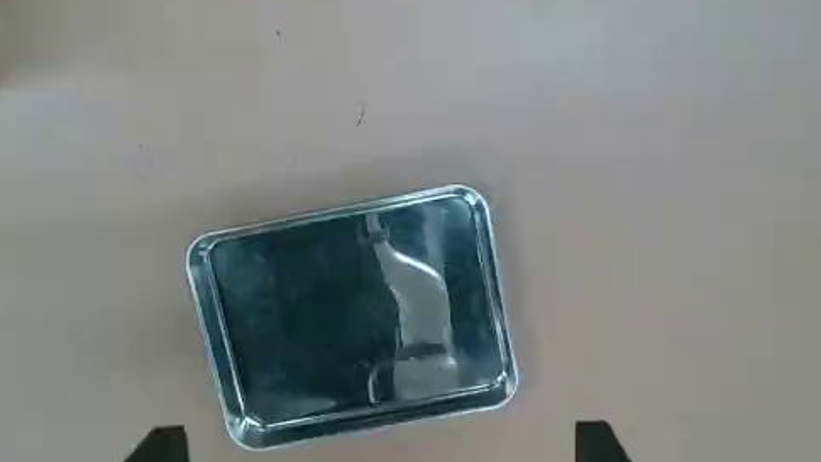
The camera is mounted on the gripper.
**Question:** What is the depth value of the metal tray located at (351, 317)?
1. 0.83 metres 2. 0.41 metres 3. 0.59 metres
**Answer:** 3

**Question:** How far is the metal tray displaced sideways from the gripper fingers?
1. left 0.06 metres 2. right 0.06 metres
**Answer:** 1

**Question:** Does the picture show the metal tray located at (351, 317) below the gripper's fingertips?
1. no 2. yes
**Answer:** 1

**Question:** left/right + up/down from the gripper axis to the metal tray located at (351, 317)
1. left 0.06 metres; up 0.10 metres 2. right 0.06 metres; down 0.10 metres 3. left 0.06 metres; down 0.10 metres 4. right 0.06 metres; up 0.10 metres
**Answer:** 3

